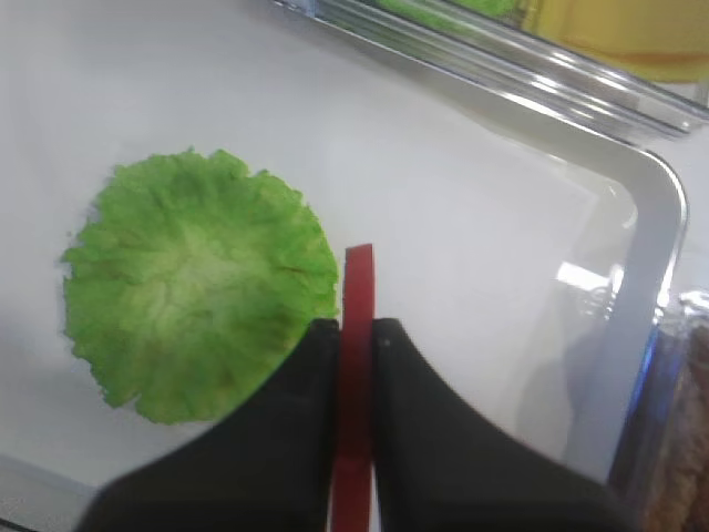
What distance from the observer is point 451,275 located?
272 mm

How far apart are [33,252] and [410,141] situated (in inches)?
7.28

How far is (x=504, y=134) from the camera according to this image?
0.278 m

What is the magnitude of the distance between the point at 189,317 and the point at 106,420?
0.063 meters

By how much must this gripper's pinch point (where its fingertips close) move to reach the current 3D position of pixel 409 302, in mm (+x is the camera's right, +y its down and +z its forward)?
(26, 1, 146)

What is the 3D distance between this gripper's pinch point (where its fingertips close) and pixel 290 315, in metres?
0.125

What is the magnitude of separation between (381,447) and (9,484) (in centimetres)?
22.7

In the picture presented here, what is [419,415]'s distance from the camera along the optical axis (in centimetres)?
7.8

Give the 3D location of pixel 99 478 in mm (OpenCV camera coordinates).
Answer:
(-117, 103, 247)

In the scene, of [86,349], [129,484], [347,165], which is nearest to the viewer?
[129,484]

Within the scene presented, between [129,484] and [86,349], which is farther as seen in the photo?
[86,349]

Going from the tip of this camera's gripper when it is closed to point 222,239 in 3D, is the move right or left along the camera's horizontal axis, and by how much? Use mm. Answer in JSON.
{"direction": "left", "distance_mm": 61}

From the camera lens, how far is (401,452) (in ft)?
0.220

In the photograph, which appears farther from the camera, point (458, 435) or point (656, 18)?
point (656, 18)

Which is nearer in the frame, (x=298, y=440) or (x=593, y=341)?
(x=298, y=440)

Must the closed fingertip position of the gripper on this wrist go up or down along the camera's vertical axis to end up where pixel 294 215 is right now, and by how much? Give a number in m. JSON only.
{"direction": "up", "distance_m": 0.041}

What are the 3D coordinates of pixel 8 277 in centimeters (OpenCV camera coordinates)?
(-15.9, 1.3, 24.8)

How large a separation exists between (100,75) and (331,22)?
11.2cm

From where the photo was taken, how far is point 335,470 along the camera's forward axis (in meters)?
0.108

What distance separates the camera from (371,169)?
270 mm

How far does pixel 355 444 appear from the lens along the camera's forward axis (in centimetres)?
10.9

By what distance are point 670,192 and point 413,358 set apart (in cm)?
23.0

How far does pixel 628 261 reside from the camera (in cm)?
28.3

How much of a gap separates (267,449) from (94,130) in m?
0.234

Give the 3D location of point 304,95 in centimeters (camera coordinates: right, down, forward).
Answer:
(-2.6, -7.6, 26.7)

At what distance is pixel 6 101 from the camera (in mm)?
253

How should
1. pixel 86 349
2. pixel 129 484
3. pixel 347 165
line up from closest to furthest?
pixel 129 484 → pixel 86 349 → pixel 347 165
